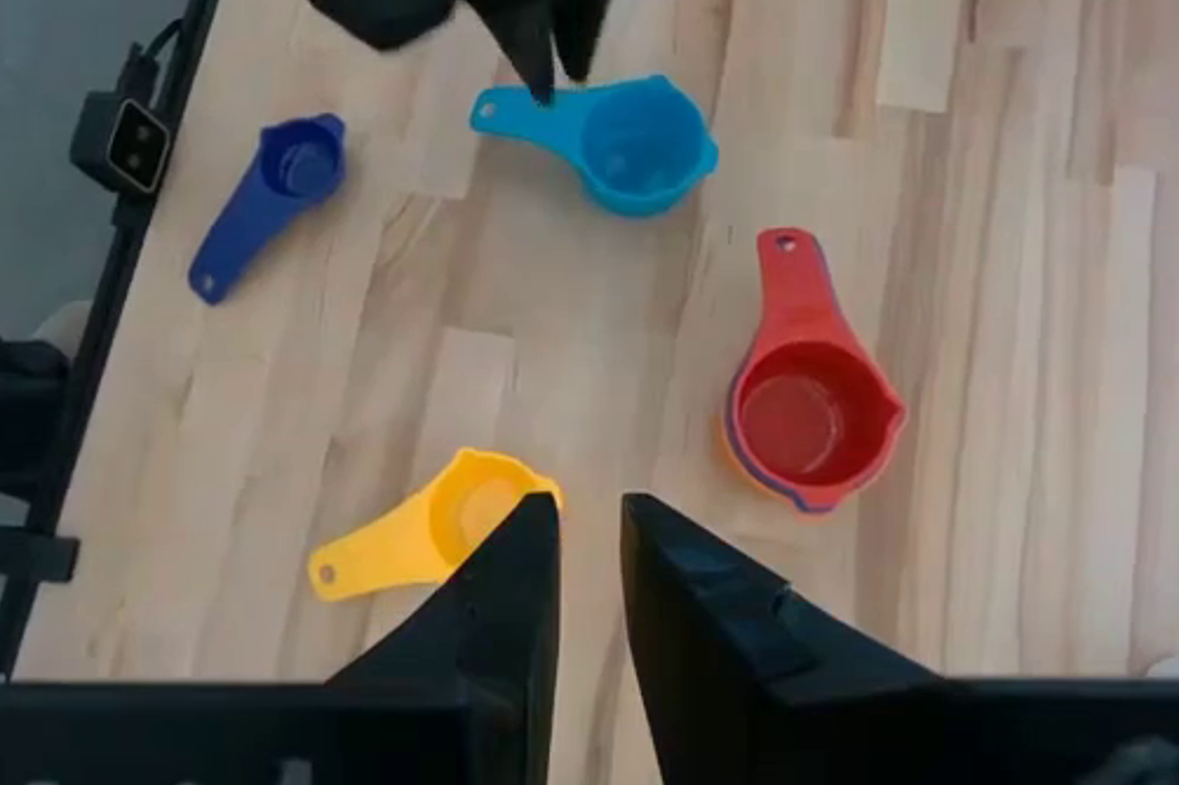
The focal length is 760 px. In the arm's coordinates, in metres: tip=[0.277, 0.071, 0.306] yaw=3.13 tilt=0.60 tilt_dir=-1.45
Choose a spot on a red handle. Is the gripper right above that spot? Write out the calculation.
Red handle: at (799, 304)
Where the gripper would land: (592, 558)
Gap right in the image: about 0.104 m
Gap up in the image: about 0.122 m
Image right, in the arm's axes = (cos(yaw), sin(yaw)) = (cos(3.13), sin(3.13)) = (-1.000, 0.012)
Image up, in the arm's axes = (-sin(yaw), cos(yaw)) = (-0.012, -1.000)
Move = gap right * image right + gap up * image up = 0.104 * (-1.000, 0.012) + 0.122 * (-0.012, -1.000) = (-0.105, -0.121) m
New position = tip + move = (0.277, 0.071) + (-0.105, -0.121) = (0.172, -0.050) m
Length of the move = sqrt((-0.105)^2 + (-0.121)^2) = 0.160 m
Lined up (within 0.02 m)? 0.160 >= 0.02, so no
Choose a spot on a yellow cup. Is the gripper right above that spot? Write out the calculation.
Yellow cup: at (402, 551)
Where the gripper would land: (592, 558)
Gap right in the image: about -0.098 m
Gap up in the image: about 0.003 m
Image right, in the arm's axes = (cos(yaw), sin(yaw)) = (cos(3.13), sin(3.13)) = (-1.000, 0.012)
Image up, in the arm's axes = (-sin(yaw), cos(yaw)) = (-0.012, -1.000)
Move = gap right * image right + gap up * image up = -0.098 * (-1.000, 0.012) + 0.003 * (-0.012, -1.000) = (0.098, -0.004) m
New position = tip + move = (0.277, 0.071) + (0.098, -0.004) = (0.375, 0.067) m
Length of the move = sqrt(0.098^2 + (-0.004)^2) = 0.098 m
Lined up (within 0.02 m)? 0.098 >= 0.02, so no
